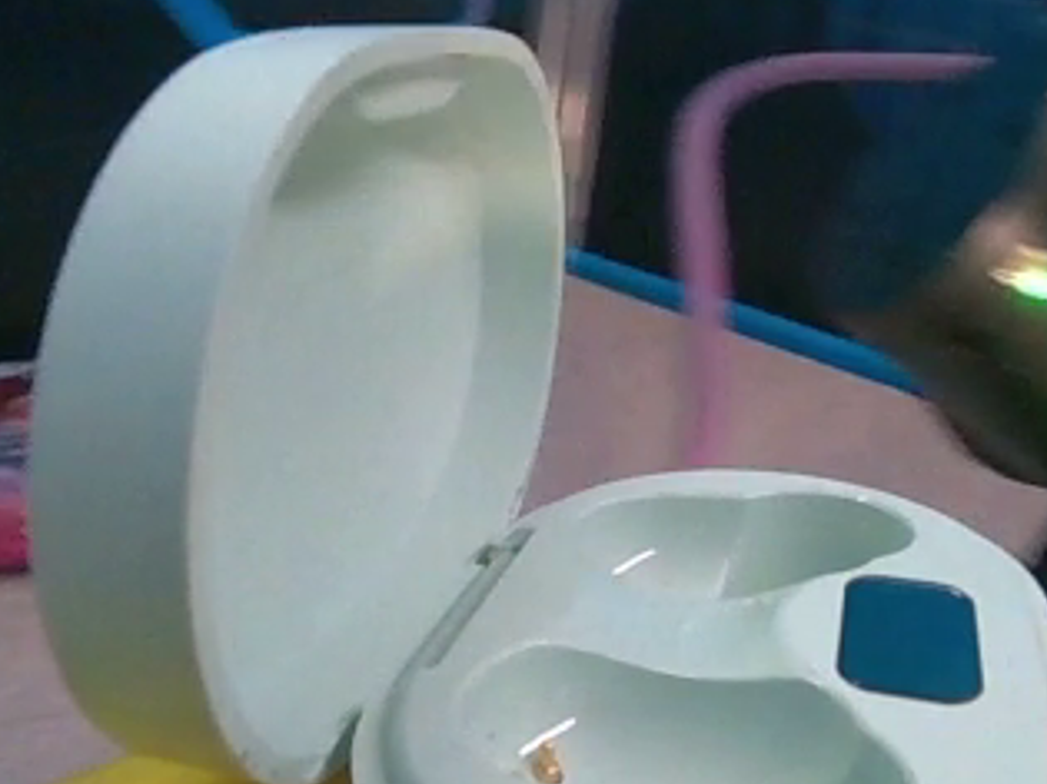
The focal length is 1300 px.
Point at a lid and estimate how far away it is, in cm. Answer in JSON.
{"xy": [300, 343], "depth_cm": 7.7}
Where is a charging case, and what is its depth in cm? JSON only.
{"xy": [716, 752], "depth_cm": 7.0}
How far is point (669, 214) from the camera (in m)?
0.93
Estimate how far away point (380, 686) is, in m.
0.07
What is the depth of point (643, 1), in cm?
90.6
